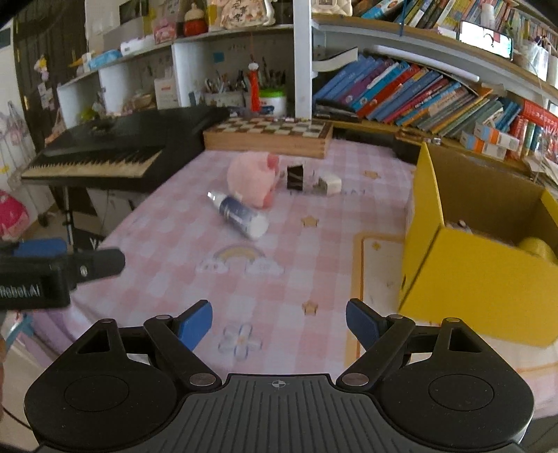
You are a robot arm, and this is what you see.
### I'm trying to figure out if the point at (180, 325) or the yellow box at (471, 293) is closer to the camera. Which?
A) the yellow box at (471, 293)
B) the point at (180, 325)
B

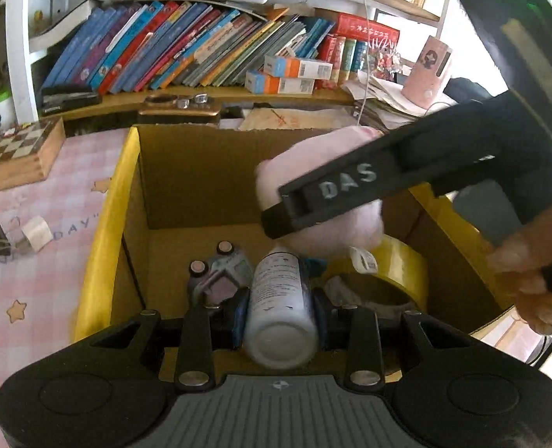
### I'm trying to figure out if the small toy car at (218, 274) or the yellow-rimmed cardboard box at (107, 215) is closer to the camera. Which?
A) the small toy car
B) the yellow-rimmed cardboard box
B

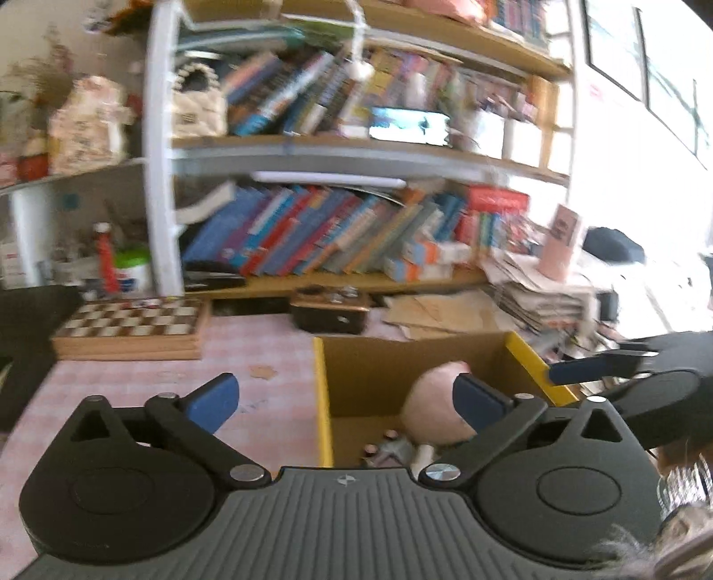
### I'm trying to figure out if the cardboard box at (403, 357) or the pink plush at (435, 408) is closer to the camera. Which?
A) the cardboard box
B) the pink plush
B

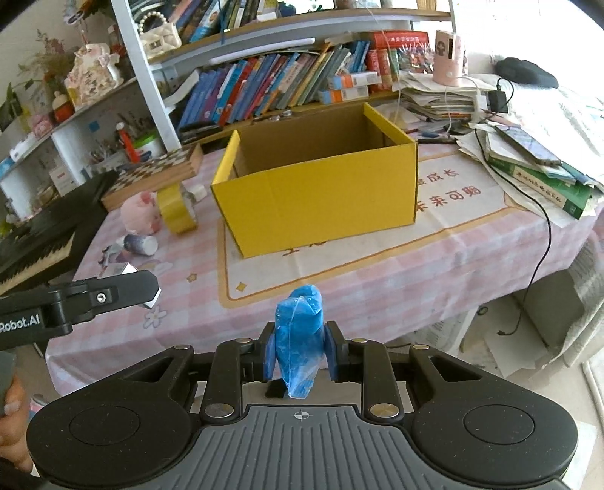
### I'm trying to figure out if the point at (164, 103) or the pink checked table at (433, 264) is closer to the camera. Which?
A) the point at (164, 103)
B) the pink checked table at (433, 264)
B

